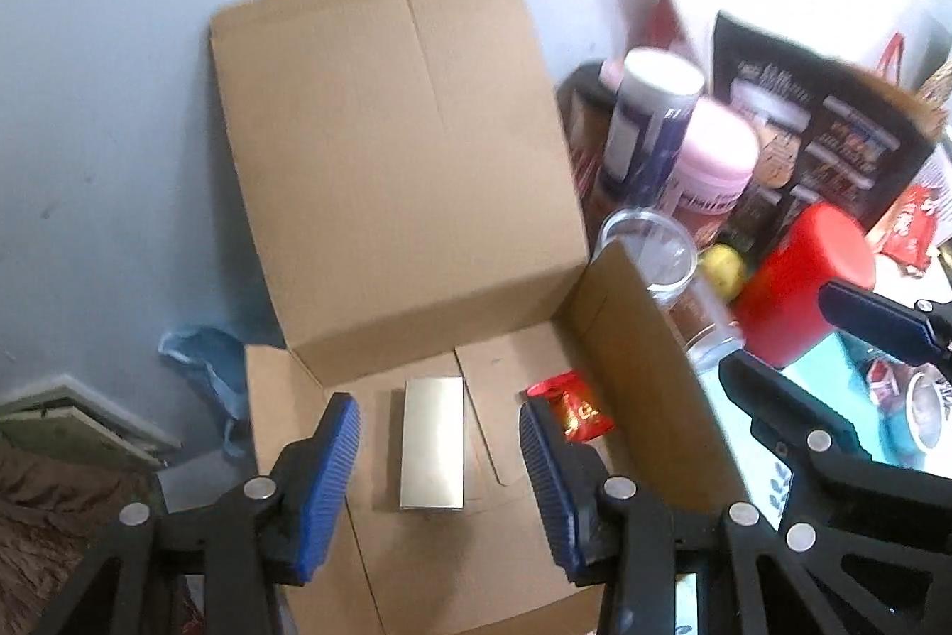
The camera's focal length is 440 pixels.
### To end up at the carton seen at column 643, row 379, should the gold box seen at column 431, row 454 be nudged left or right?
right

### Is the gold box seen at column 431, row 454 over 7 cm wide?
no

